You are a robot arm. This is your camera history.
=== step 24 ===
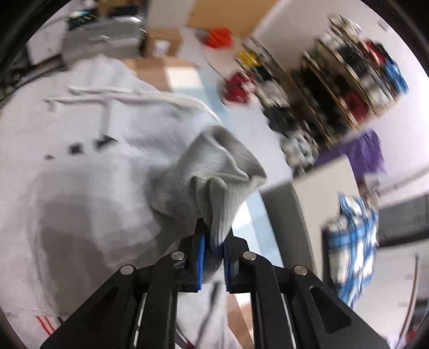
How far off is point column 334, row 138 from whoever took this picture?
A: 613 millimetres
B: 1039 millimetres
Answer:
B
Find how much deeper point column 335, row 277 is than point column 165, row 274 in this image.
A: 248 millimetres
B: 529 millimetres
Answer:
A
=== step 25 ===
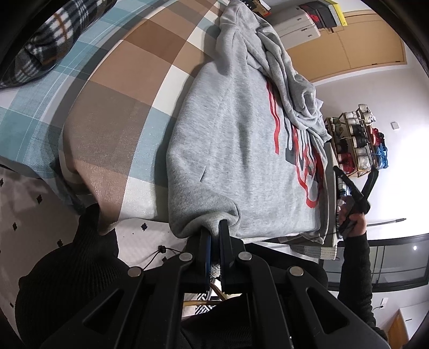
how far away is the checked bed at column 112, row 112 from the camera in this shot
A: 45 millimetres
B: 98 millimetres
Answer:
B
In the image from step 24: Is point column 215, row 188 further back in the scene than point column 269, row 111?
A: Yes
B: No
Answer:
B
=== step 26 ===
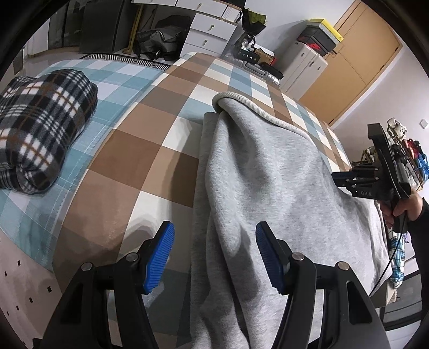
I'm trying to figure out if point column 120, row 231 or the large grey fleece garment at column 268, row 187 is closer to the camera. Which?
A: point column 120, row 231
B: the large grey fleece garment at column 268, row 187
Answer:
A
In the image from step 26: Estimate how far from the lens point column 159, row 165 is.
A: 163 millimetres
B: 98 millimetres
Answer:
A
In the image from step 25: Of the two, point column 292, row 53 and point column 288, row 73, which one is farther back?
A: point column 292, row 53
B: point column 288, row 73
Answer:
A
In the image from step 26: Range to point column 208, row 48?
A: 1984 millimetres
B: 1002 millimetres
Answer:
B
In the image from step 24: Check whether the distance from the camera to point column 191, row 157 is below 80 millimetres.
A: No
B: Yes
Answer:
A
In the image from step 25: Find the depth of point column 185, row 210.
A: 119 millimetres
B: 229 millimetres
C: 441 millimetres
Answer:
A
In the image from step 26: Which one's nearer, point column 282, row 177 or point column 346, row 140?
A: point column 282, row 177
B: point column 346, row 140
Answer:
A
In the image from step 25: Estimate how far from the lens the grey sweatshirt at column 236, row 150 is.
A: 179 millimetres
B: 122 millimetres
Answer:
A
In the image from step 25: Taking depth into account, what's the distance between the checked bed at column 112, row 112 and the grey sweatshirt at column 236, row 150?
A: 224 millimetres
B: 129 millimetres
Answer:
B
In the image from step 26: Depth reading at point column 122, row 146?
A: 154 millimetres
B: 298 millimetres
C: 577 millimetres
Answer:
A
